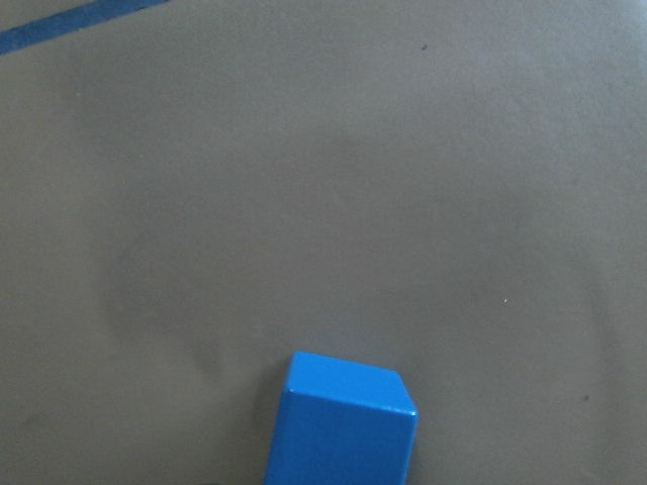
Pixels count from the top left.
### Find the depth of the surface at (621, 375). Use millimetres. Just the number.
217

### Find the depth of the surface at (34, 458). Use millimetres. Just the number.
218

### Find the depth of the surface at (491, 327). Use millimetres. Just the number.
216

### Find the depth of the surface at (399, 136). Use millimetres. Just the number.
215

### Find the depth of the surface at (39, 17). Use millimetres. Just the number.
214

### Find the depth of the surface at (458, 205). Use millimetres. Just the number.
215

